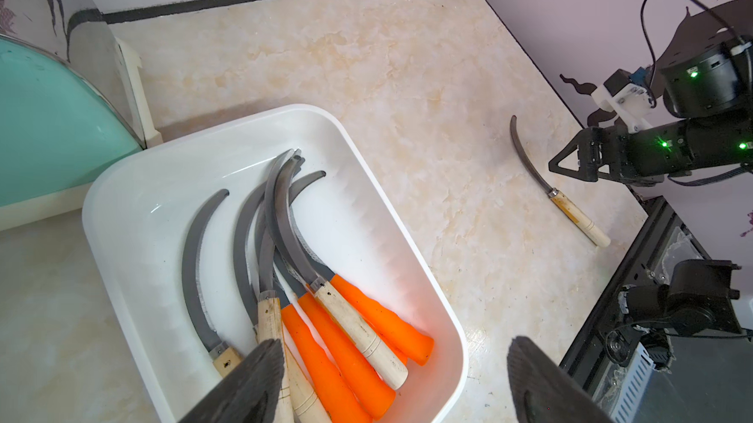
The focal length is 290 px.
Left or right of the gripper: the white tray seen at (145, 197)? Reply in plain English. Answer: The side of the gripper that the white tray seen at (145, 197) is on is the left.
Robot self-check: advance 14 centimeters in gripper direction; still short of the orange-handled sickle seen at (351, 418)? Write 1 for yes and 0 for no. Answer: 0
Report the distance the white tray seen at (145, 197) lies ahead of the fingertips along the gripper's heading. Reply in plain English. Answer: The approach-axis offset between the TCP and the white tray seen at (145, 197) is 19.1 centimeters.
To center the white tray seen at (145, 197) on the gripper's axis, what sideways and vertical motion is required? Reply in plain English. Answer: In the end effector's frame, pointing the fingers straight at the white tray seen at (145, 197) calls for a shift of 24.6 centimeters left and 4.6 centimeters down.
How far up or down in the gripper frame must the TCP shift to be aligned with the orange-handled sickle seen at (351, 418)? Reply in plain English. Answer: For the arm to point straight at the orange-handled sickle seen at (351, 418), its up/down shift in the gripper frame is 23.2 centimeters down.
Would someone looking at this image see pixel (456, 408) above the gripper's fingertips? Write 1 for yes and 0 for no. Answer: 0.
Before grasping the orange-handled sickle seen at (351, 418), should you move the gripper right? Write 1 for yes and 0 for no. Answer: 0
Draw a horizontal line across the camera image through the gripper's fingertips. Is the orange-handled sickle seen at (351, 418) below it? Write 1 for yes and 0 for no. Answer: 1.
